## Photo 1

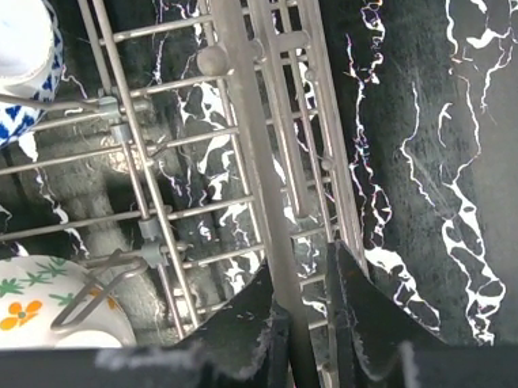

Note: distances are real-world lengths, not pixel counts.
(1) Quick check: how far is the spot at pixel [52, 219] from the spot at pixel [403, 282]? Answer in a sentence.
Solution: I'd say 23.7 cm.
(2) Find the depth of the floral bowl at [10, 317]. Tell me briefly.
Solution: About 25.2 cm.
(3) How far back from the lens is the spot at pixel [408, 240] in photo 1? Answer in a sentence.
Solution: It's roughly 34.4 cm from the lens.
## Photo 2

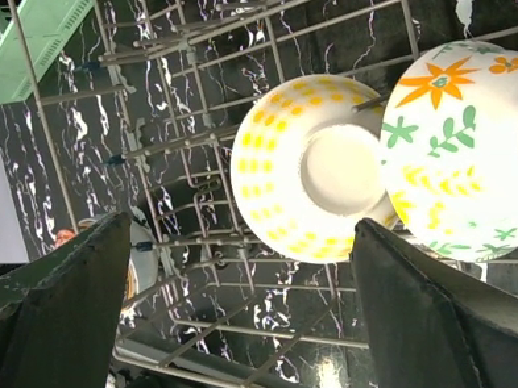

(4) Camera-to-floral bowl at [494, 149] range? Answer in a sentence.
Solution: The camera is 22.8 cm from the floral bowl at [494, 149].
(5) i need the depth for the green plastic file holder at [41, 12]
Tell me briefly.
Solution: Looks like 52.8 cm.
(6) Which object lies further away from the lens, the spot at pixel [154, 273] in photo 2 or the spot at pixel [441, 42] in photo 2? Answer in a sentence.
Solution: My answer is the spot at pixel [154, 273] in photo 2.
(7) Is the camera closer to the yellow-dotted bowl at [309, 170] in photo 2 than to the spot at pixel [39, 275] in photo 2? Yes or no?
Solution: No
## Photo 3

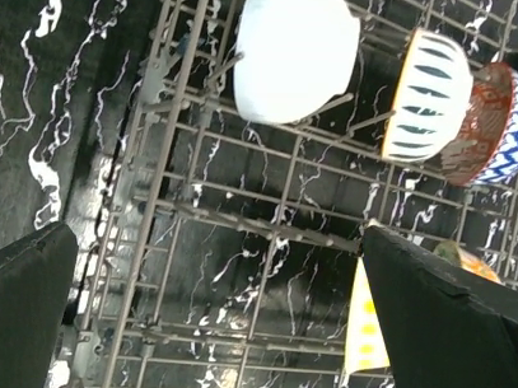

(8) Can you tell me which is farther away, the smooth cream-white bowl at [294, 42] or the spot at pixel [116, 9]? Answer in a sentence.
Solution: My answer is the spot at pixel [116, 9].
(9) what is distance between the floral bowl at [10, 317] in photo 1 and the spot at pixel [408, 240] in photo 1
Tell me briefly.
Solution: Roughly 22.9 cm in a straight line.
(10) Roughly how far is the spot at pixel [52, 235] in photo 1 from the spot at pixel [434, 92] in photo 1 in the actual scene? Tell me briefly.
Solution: Around 26.4 cm.
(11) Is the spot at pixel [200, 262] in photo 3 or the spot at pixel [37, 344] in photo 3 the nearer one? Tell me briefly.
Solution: Should be the spot at pixel [37, 344] in photo 3.
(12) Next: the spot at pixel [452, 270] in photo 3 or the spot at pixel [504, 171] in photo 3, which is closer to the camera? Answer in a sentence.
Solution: The spot at pixel [452, 270] in photo 3 is nearer the lens.
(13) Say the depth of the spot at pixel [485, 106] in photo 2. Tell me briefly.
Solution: 23.1 cm.
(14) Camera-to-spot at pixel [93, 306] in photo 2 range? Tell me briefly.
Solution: Looks like 11.4 cm.
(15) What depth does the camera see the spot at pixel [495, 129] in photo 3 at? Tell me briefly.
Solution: Around 41.7 cm.
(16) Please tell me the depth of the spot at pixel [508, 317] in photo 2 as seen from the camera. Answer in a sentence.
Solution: I'd say 7.9 cm.
